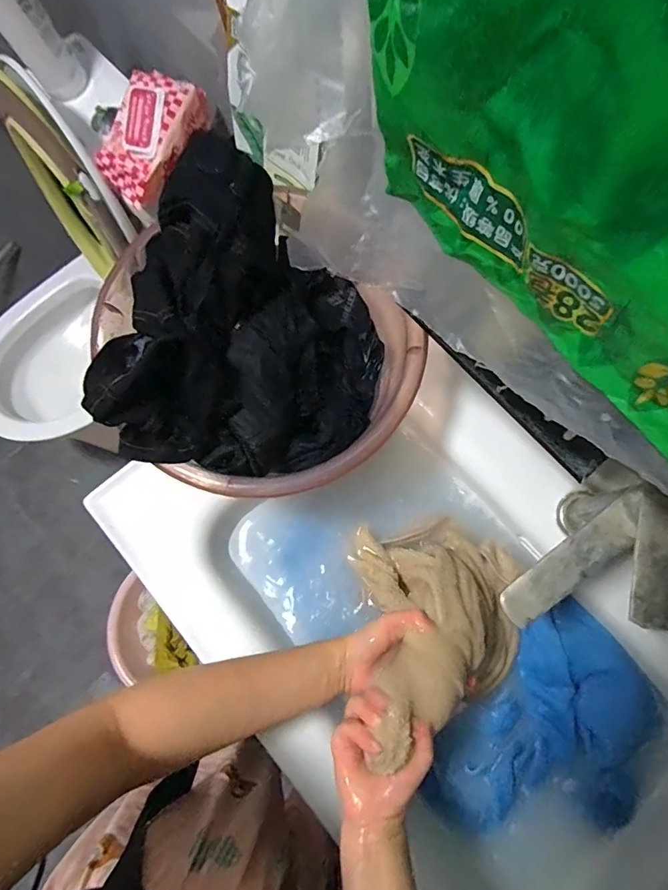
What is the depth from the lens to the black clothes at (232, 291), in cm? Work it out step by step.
Opposite edges: (213, 130), (216, 473)
Actual span across the view: about 37.1 cm
Apparent span = sqrt((216 - 213)^2 + (473 - 130)^2) = 343 px
Focal length: about 450 px
Distance = focal length * actual span / apparent span = 450 * 37.1 / 343 = 48.7 cm
